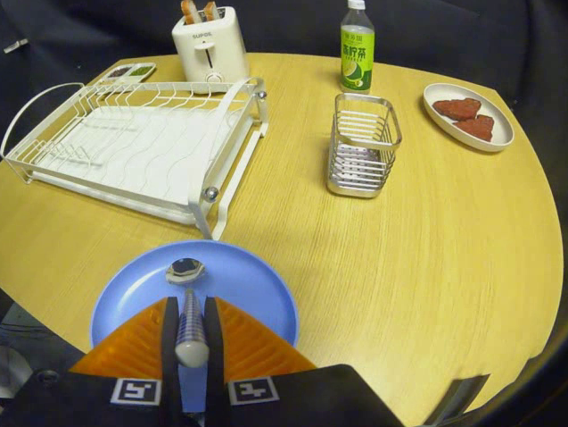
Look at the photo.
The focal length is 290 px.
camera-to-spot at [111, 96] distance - 0.530 m
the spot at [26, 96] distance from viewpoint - 0.645 m
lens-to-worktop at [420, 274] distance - 0.279 m
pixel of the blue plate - [242, 282]
